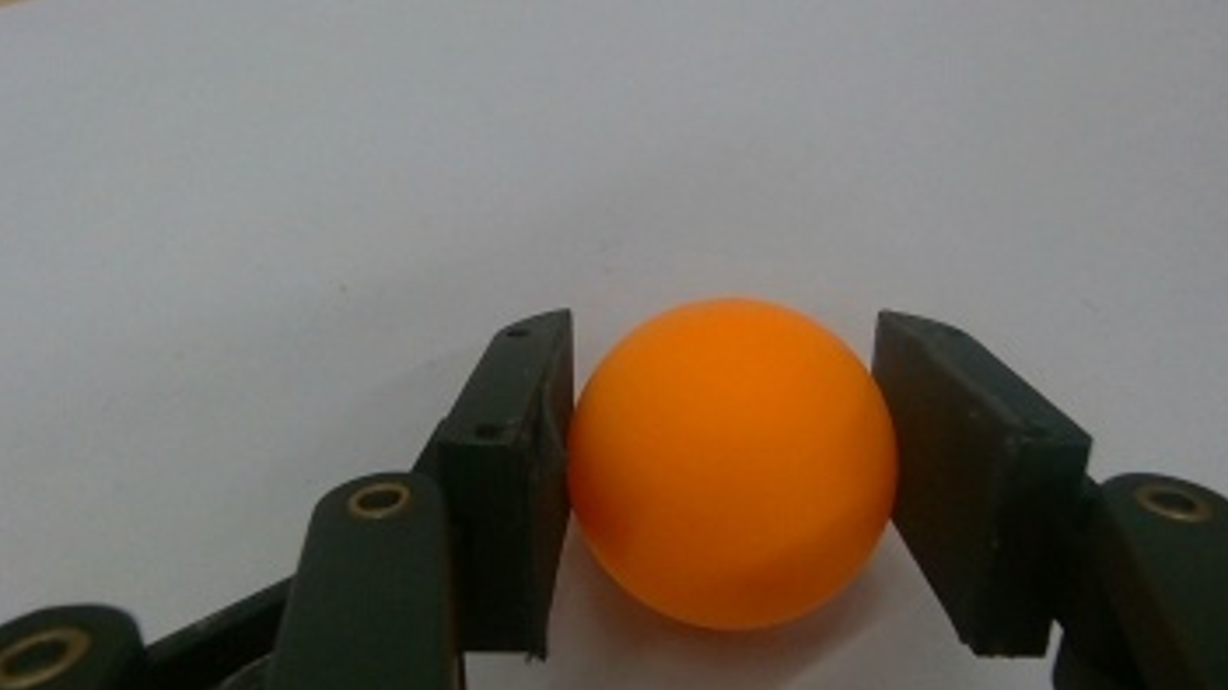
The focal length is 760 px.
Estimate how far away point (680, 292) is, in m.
0.137
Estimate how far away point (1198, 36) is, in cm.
18.7
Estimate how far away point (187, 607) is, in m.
0.104
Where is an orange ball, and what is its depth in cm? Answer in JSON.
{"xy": [732, 464], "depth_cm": 8.0}
